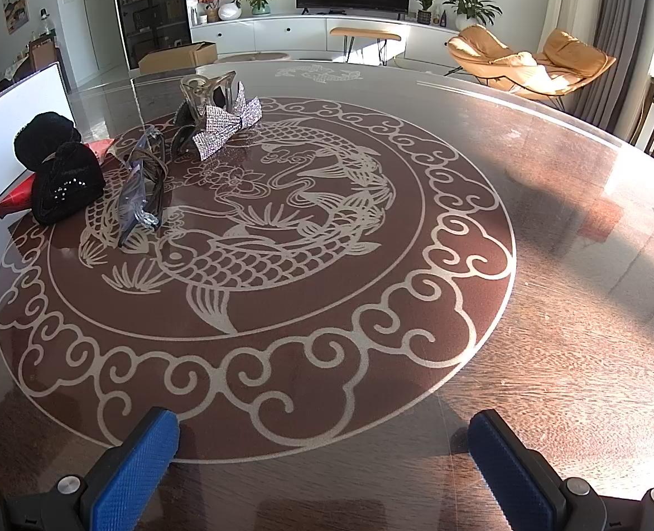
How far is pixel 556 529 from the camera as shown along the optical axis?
0.043 meters

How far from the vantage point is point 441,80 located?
0.408 m

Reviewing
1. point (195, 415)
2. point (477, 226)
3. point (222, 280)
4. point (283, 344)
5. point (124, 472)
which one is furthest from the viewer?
point (477, 226)

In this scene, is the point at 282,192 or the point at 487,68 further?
the point at 487,68

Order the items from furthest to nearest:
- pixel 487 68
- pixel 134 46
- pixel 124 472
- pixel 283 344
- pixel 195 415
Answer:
1. pixel 134 46
2. pixel 487 68
3. pixel 283 344
4. pixel 195 415
5. pixel 124 472

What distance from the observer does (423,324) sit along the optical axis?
0.134 m

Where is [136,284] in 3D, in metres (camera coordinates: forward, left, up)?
(0.148, 0.092, -0.007)

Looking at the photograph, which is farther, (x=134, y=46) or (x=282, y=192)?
(x=134, y=46)

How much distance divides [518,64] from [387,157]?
5.424ft

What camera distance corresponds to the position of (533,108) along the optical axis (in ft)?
1.232

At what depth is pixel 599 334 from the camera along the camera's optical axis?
0.426ft

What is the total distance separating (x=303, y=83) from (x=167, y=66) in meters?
2.902

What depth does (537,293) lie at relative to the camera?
0.147m

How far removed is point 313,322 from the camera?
0.440ft

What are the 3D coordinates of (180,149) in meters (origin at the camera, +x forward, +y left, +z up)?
(0.233, 0.109, 0.091)

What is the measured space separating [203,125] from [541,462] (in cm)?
26.2

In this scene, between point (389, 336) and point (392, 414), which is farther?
point (389, 336)

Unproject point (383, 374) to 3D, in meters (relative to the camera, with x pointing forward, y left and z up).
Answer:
(0.119, -0.021, -0.039)

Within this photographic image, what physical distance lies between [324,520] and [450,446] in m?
0.049

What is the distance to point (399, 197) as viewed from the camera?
0.640ft

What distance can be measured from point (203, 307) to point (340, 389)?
0.221ft

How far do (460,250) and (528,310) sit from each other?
0.150 feet

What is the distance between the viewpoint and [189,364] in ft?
0.393
